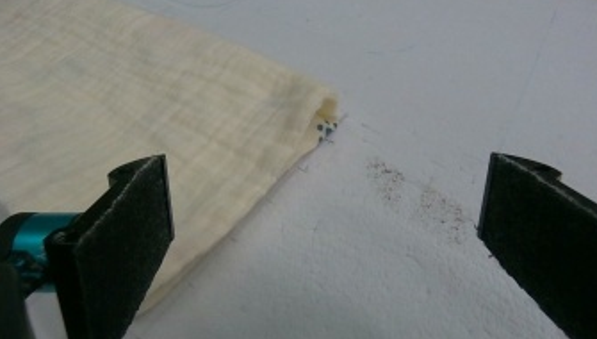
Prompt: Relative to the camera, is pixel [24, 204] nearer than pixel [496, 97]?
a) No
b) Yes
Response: b

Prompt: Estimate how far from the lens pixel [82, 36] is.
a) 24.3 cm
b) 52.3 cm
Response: a

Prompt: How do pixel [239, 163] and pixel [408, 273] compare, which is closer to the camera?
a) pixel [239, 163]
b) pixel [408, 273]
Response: b

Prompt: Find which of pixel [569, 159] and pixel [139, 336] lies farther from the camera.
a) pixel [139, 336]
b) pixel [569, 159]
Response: b

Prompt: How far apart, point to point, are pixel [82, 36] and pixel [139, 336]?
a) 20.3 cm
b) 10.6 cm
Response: a

